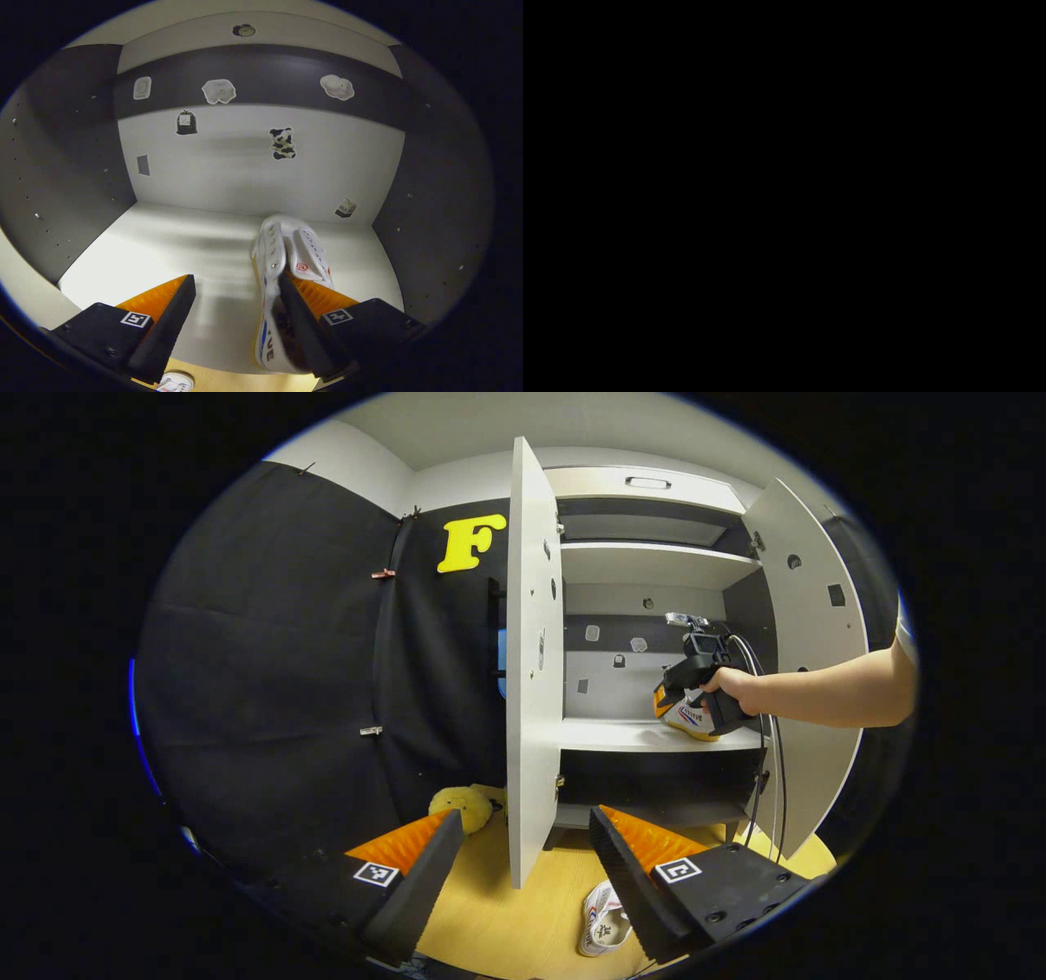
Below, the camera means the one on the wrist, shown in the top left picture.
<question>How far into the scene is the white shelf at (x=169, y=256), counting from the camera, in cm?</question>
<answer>20.4 centimeters</answer>
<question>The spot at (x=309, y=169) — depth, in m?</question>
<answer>0.250 meters</answer>
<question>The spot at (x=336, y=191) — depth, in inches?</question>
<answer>10.5 inches</answer>
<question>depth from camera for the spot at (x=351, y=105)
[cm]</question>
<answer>18.9 centimeters</answer>
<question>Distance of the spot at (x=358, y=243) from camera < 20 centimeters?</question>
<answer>no</answer>
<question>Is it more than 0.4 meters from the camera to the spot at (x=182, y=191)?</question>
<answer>no</answer>
